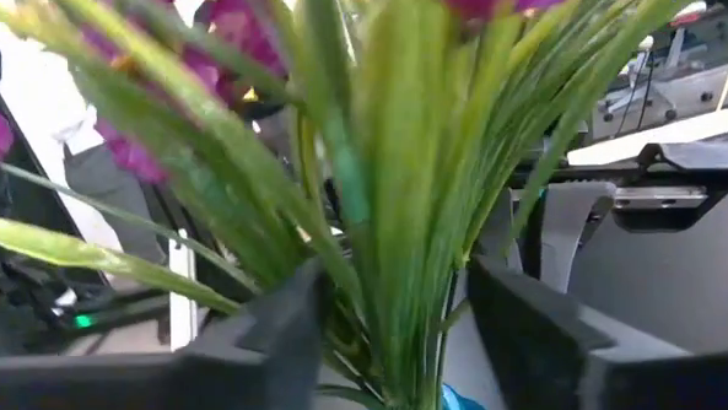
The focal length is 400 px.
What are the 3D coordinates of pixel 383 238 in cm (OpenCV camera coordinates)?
(0.5, 0.8, 9.4)

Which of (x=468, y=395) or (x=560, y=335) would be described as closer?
(x=560, y=335)

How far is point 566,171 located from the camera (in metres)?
0.180

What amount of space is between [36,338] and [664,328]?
691mm

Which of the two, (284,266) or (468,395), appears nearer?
(284,266)

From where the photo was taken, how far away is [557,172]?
18.0 centimetres

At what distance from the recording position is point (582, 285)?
35.1cm

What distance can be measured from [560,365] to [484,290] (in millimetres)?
30

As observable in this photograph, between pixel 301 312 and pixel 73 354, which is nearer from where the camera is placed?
pixel 301 312

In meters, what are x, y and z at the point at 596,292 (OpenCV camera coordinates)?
(0.201, 0.076, 0.339)

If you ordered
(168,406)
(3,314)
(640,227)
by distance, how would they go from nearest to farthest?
(168,406), (640,227), (3,314)

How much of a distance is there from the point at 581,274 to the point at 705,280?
0.295 feet

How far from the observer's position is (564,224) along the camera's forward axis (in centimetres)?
16.8

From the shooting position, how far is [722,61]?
291.1cm

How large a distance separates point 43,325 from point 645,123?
3394 mm

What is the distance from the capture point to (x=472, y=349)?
0.322 meters

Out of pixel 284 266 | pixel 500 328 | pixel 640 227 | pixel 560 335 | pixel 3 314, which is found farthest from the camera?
pixel 3 314

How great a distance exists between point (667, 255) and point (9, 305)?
2.414 feet

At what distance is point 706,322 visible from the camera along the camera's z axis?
0.283 m

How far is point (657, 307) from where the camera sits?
306mm

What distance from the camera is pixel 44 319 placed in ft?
1.678

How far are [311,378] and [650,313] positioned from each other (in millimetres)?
325

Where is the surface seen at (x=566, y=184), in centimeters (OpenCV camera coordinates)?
(8.6, -0.9, 16.6)
